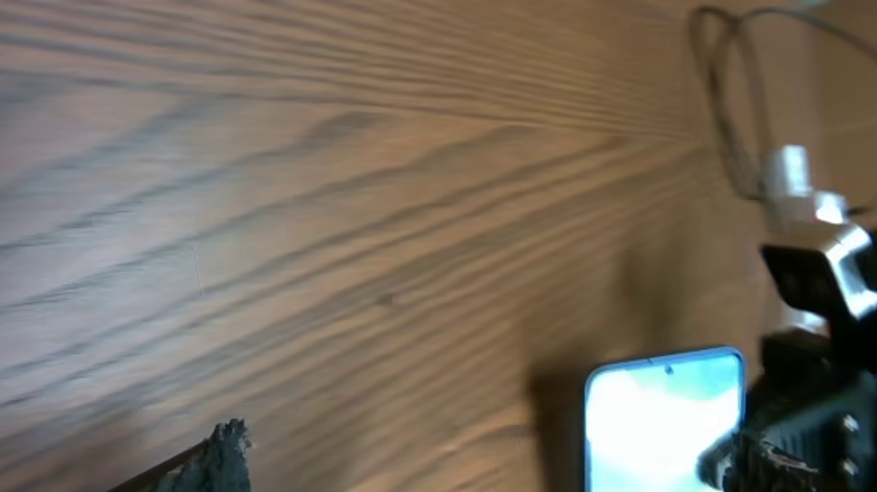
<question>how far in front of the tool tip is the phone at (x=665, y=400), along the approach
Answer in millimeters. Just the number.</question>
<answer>111</answer>
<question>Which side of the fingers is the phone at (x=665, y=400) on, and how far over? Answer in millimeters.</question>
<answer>78 to the right</answer>
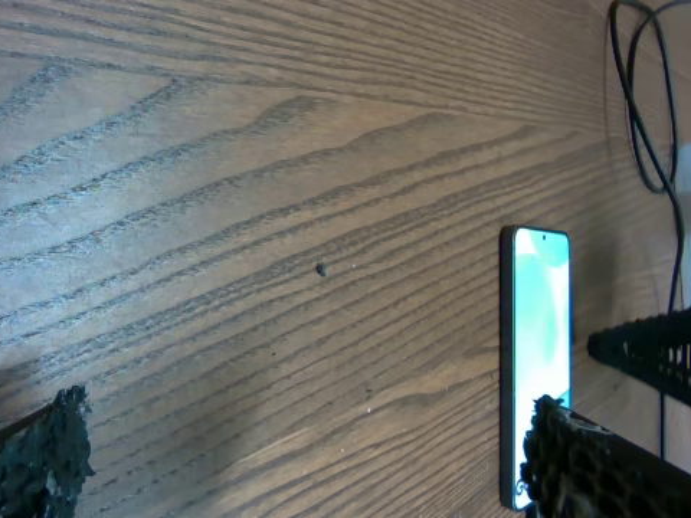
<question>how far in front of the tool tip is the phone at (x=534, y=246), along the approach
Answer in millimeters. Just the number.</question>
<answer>175</answer>
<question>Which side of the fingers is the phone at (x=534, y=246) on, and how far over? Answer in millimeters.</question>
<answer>128 to the right</answer>
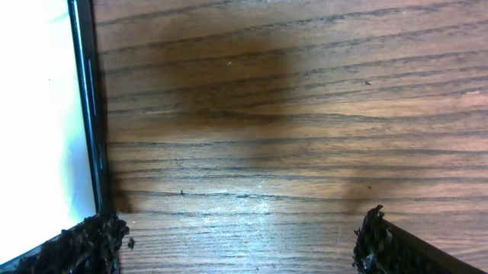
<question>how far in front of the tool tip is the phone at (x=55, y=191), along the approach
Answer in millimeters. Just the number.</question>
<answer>12</answer>
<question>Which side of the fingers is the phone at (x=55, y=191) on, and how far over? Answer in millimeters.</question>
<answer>79 to the left</answer>
